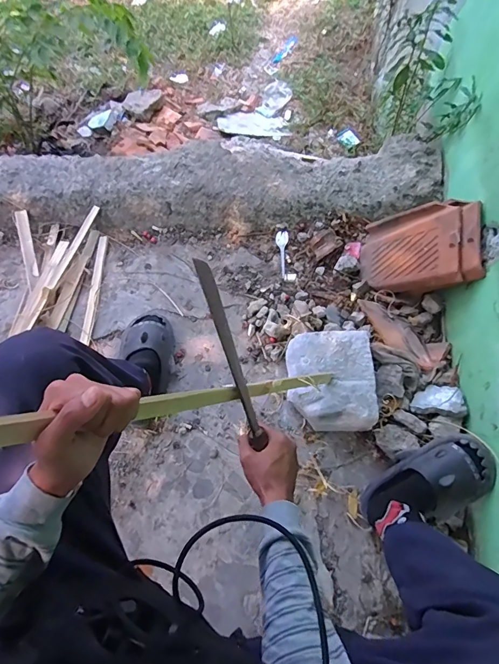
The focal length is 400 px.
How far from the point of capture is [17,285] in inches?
44.38

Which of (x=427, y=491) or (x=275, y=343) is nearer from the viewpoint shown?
(x=427, y=491)

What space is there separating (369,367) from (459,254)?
0.327 meters

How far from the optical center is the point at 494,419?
803 millimetres

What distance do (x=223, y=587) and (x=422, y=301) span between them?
83.9 centimetres

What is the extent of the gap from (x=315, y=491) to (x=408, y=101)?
130.4cm

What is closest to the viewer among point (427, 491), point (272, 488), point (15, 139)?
point (272, 488)

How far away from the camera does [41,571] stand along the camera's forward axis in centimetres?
42.4

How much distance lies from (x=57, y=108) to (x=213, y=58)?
950mm

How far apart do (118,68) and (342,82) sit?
1.225 meters

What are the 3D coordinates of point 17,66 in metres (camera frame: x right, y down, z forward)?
(-0.948, -1.087, 1.622)

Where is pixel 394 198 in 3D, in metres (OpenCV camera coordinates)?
(0.425, -0.391, 1.162)

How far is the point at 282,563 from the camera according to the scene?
490mm

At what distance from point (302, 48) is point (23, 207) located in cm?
206.9

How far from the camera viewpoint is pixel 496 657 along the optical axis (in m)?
0.367

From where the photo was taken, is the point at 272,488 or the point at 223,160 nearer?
the point at 272,488

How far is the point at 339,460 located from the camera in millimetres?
932

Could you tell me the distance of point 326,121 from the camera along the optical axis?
1.904m

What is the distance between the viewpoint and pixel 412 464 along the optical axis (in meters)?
0.859

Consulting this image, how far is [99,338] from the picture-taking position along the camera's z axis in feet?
3.519

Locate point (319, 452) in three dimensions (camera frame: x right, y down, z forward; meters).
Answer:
(0.166, 0.286, 0.941)

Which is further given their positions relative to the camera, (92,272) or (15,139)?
(15,139)

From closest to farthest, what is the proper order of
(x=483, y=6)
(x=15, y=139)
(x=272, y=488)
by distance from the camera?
(x=272, y=488)
(x=483, y=6)
(x=15, y=139)
